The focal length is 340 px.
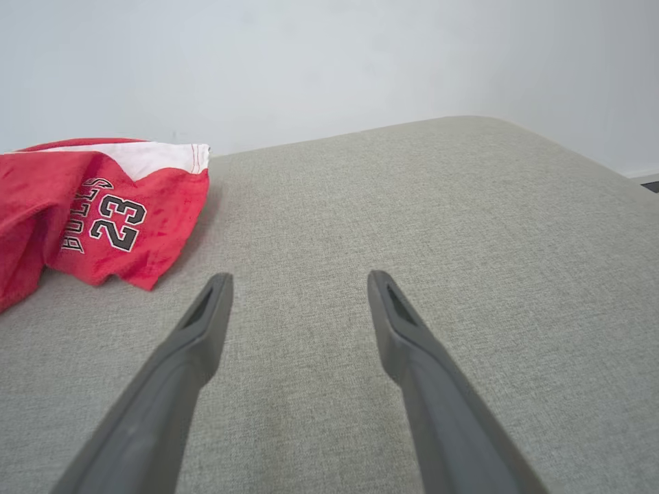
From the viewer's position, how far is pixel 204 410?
163 mm

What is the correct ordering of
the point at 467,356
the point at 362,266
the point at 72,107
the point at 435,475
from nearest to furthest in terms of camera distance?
the point at 435,475
the point at 467,356
the point at 362,266
the point at 72,107

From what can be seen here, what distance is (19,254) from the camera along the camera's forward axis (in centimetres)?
21.6

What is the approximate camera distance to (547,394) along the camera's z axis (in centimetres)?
15.6

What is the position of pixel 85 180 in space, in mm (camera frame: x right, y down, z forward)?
(-183, -50, 242)

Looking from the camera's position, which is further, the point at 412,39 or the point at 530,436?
the point at 412,39

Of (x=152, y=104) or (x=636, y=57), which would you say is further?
(x=636, y=57)

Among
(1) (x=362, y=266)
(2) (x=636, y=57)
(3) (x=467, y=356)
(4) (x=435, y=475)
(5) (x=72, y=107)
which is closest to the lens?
(4) (x=435, y=475)

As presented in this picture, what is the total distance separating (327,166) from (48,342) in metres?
0.287

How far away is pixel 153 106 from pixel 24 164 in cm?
41.9

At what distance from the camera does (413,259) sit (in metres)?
0.234

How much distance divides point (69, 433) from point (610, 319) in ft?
0.984

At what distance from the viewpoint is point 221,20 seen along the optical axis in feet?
1.779

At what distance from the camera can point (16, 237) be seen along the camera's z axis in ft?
0.688

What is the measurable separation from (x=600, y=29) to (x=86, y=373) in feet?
3.032

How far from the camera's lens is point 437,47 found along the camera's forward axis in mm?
619

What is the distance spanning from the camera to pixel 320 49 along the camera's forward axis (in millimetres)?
589

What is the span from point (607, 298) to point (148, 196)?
0.314 metres

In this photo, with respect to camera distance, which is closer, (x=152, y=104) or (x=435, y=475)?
(x=435, y=475)

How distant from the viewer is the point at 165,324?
0.206 m

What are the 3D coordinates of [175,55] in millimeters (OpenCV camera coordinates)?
(-253, -314, 554)

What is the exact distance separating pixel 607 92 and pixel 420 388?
91.0 centimetres

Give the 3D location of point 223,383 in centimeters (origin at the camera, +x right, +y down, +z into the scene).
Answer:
(-5.8, 7.4, 17.4)
